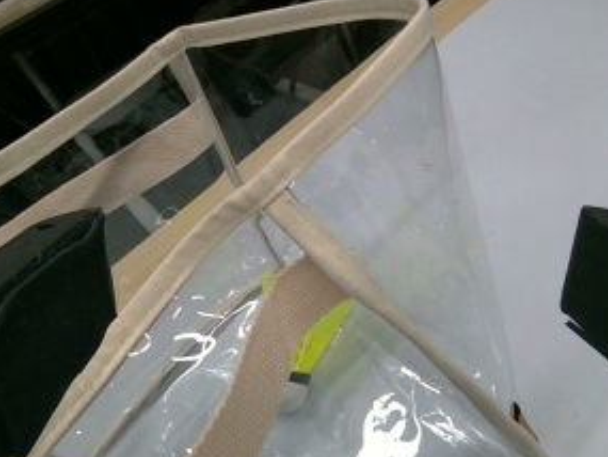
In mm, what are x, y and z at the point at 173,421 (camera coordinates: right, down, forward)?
(-88, 130, 313)

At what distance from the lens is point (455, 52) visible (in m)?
0.507

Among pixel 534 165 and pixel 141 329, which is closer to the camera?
pixel 141 329

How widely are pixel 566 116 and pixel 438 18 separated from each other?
0.279 meters

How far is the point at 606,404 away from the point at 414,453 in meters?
0.103

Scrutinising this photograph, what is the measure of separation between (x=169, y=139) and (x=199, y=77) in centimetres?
3.6

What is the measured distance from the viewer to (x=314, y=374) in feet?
0.998

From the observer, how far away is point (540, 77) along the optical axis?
0.434 m

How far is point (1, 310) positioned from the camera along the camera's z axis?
6.2 cm

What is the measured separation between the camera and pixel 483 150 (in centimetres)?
39.4

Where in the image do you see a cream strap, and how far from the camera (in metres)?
[265,374], 0.155 metres

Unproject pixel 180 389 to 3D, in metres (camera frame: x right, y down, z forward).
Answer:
(-0.087, 0.113, 0.327)

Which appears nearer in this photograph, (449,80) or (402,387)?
(402,387)

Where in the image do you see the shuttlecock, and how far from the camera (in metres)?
(316, 351), 0.306 metres

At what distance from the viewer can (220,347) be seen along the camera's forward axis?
341 millimetres

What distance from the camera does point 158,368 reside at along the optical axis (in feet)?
1.126

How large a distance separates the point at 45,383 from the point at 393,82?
134mm

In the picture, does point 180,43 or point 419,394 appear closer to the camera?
point 180,43

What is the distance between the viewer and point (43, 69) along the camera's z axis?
1371 mm
